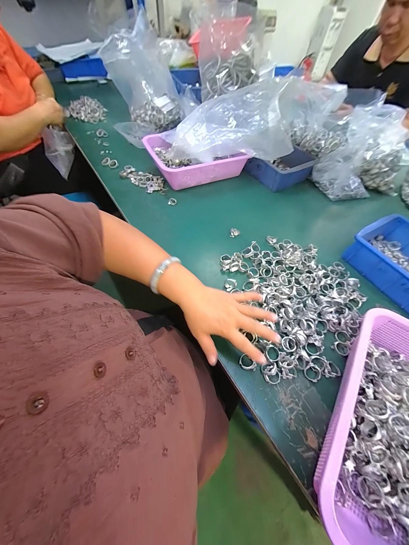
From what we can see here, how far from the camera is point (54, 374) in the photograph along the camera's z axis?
15.6cm

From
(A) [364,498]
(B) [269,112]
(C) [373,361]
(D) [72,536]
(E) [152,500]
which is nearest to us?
(D) [72,536]

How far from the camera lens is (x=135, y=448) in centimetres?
16.0

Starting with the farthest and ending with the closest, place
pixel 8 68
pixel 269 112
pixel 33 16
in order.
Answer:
pixel 33 16 → pixel 8 68 → pixel 269 112

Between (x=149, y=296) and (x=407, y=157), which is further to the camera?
(x=407, y=157)

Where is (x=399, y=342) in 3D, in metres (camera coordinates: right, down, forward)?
(0.329, 0.118, 0.326)

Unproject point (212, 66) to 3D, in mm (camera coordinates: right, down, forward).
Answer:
(28, -684, 644)

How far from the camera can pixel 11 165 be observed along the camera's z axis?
2.369ft

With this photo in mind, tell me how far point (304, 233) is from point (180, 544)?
1.928 ft

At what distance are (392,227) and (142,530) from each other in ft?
2.263

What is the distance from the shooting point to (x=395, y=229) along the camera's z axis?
485 millimetres

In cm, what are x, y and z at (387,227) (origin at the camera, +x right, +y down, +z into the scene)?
(46.2, -11.5, 48.8)

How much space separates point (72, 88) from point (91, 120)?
432 mm

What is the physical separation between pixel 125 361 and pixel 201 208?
0.446 meters

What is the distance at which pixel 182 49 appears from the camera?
1.118 metres

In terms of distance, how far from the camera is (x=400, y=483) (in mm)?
230

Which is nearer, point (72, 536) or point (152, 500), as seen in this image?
point (72, 536)

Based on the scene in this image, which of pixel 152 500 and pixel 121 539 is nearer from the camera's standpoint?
pixel 121 539

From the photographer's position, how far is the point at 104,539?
123 mm

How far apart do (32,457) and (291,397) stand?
1.045 feet

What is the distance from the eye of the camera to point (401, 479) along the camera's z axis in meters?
0.231

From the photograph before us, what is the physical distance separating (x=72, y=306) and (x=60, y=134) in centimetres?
87.4

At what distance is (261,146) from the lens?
638 millimetres
